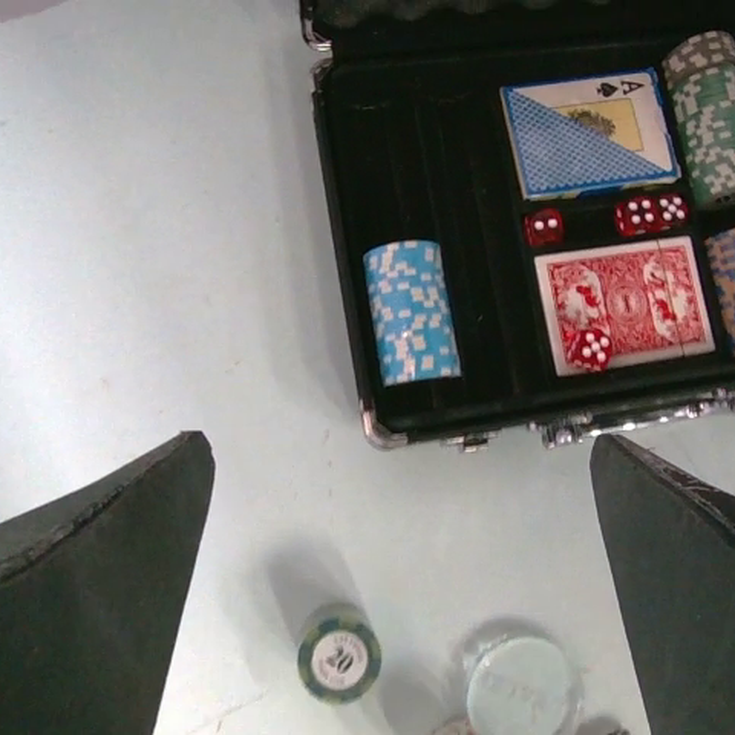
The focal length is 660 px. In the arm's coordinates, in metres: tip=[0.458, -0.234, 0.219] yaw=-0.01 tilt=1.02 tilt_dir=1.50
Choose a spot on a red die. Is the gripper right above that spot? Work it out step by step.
Red die: pixel (544, 225)
Going straight down, the gripper lands at: (363, 455)
Gap right in the image ≈ 0.094 m
Gap up in the image ≈ 0.122 m
Image right, in the arm's axes = (cos(yaw), sin(yaw)) = (cos(-0.01), sin(-0.01)) = (1.000, -0.010)
Image up, in the arm's axes = (-sin(yaw), cos(yaw)) = (0.010, 1.000)
Move = gap right × image right + gap up × image up = 0.094 × (1.000, -0.010) + 0.122 × (0.010, 1.000) = (0.095, 0.121) m
New position = tip + move = (0.458, -0.234) + (0.095, 0.121) = (0.553, -0.113) m
Distance to move = √(0.095² + 0.121²) = 0.154 m
Lined up (within 0.02 m)? 0.154 ≥ 0.02, so no
